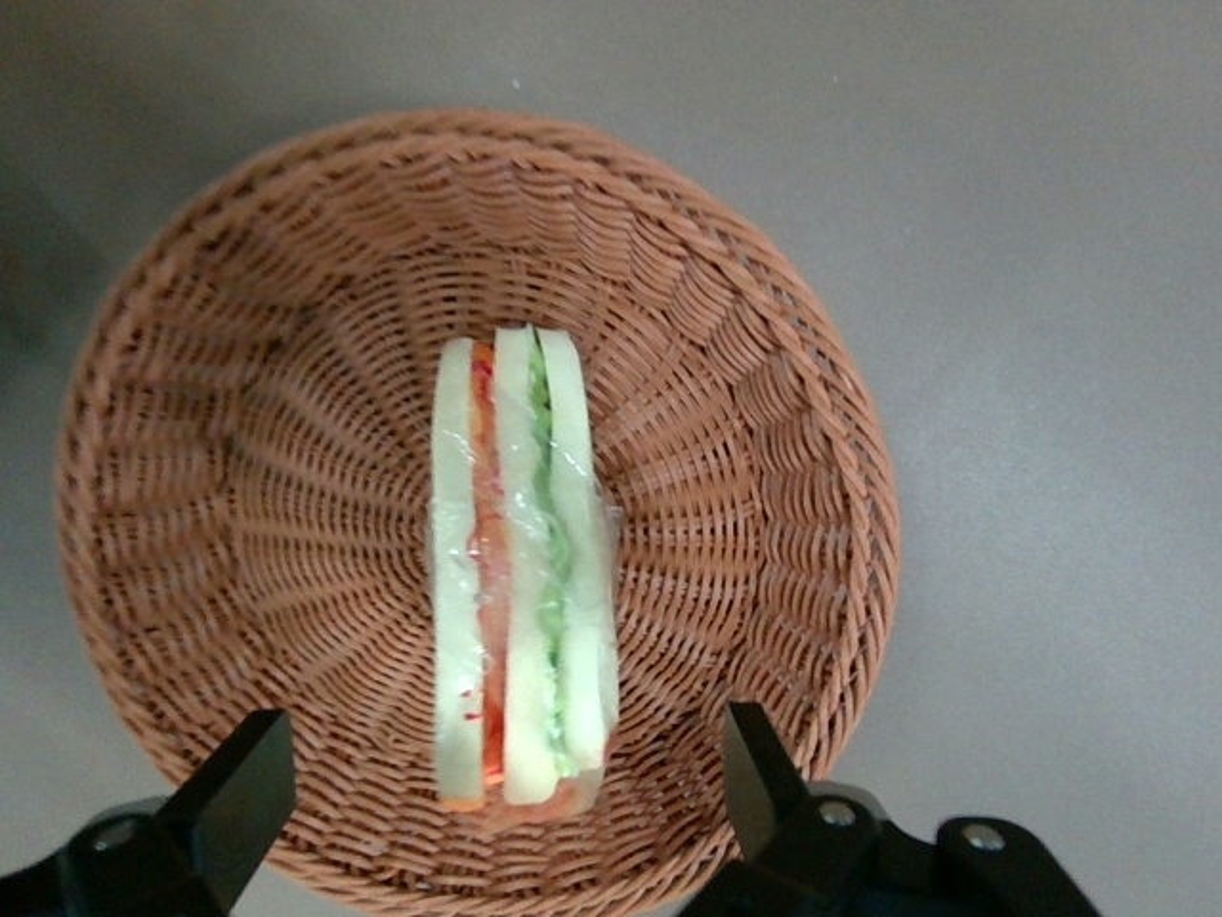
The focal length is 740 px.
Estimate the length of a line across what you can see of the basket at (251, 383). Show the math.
Real span ~ 28.7 cm
Edges: (56, 513), (896, 513)
Apparent span = 896 - 56 = 840 px
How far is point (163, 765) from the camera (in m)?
0.281
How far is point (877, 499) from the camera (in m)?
0.234
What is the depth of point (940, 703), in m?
0.305
